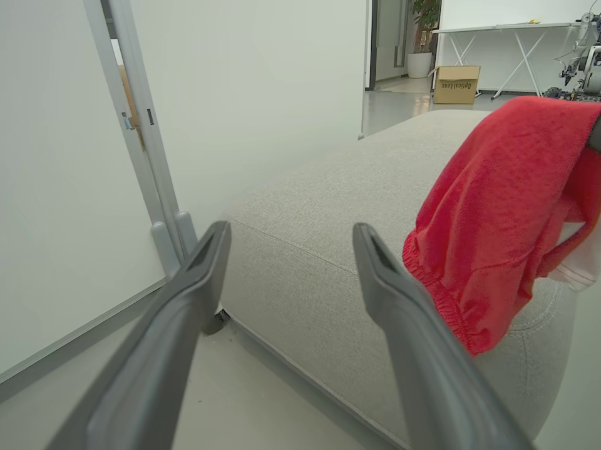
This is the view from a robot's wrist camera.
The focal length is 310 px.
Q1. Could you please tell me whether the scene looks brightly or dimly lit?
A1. The scene looks brightly and evenly lit.

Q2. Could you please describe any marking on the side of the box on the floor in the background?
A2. Dark printed lettering

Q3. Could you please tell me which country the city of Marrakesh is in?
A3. Morocco

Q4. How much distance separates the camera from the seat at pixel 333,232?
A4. 45.5 centimeters

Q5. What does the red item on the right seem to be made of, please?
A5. It seems to be made of soft fabric.

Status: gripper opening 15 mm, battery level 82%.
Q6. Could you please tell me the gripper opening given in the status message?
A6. The gripper opening is 15 mm.

